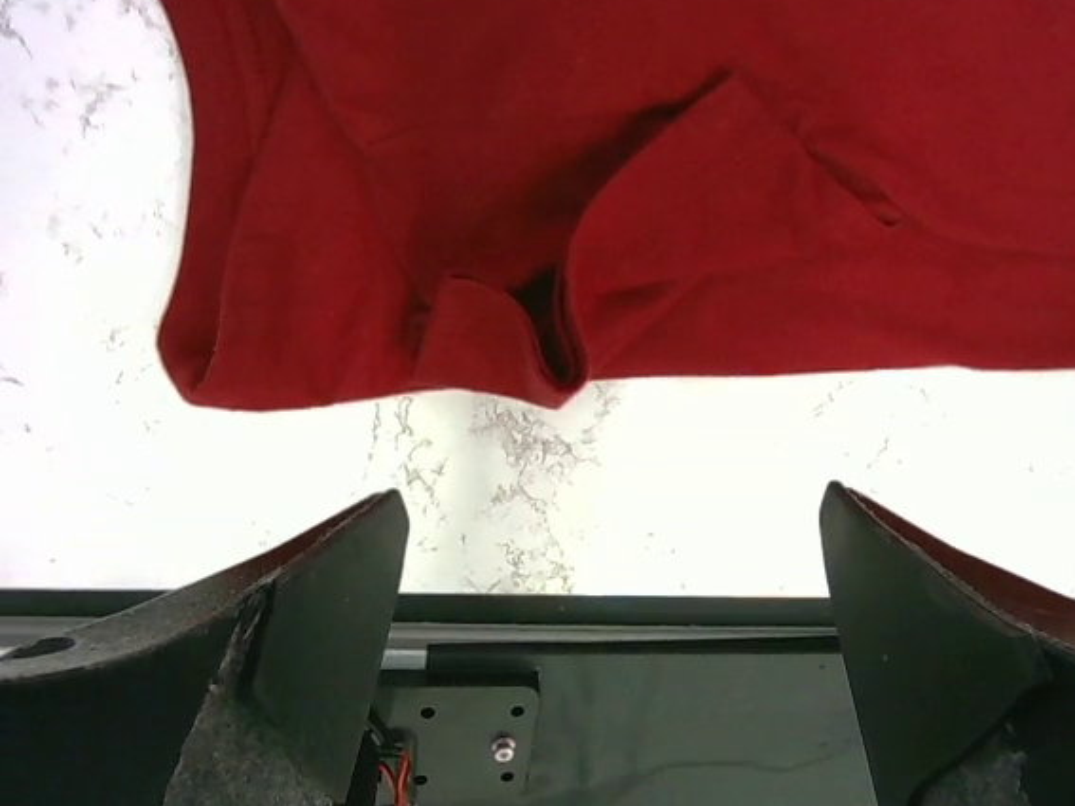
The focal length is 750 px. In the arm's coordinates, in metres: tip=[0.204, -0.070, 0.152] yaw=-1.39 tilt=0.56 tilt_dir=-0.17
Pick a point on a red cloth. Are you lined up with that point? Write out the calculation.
Red cloth: pixel (520, 175)
Where the gripper would land: (539, 349)
Gap right in the image ≈ -0.003 m
Gap up in the image ≈ 0.057 m
Image right, in the arm's axes = (cos(yaw), sin(yaw)) = (cos(-1.39), sin(-1.39)) = (0.180, -0.984)
Image up, in the arm's axes = (-sin(yaw), cos(yaw)) = (0.984, 0.180)
Move = gap right · image right + gap up · image up = -0.003 · (0.180, -0.984) + 0.057 · (0.984, 0.180) = (0.056, 0.013) m
Target = tip + move = (0.204, -0.070) + (0.056, 0.013) = (0.260, -0.057) m
Length of the move = √(0.056² + 0.013²) = 0.057 m
Lined up (within 0.02 m)? 0.057 ≥ 0.02, so no
